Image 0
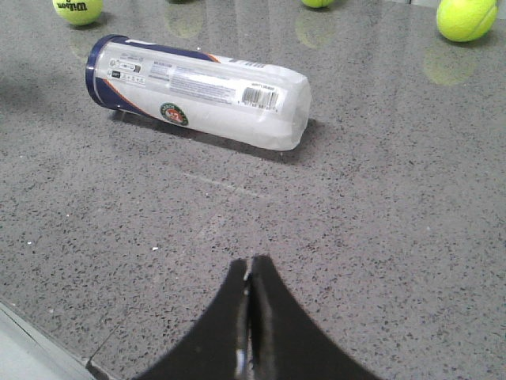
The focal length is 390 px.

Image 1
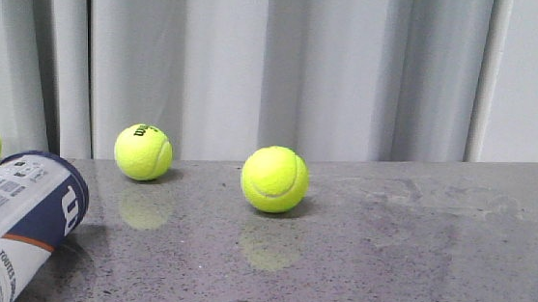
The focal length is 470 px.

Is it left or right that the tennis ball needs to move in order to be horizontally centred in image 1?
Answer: right
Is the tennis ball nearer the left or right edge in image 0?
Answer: right
